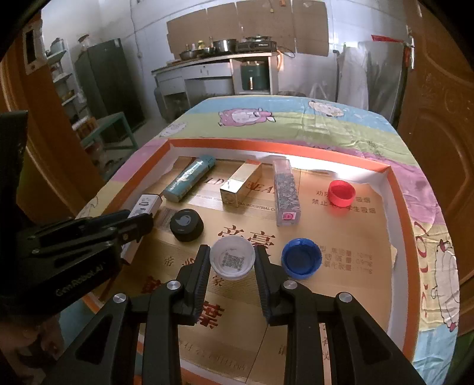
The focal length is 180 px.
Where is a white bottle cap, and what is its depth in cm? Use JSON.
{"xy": [232, 257], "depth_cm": 12.3}
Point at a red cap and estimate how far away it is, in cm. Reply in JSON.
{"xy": [342, 193], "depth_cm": 16.3}
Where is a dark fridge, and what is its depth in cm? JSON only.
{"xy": [111, 80], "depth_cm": 159.2}
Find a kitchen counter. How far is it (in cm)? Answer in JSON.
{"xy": [213, 59], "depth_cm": 118.1}
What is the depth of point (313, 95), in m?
0.950
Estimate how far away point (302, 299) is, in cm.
6.9
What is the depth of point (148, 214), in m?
0.151
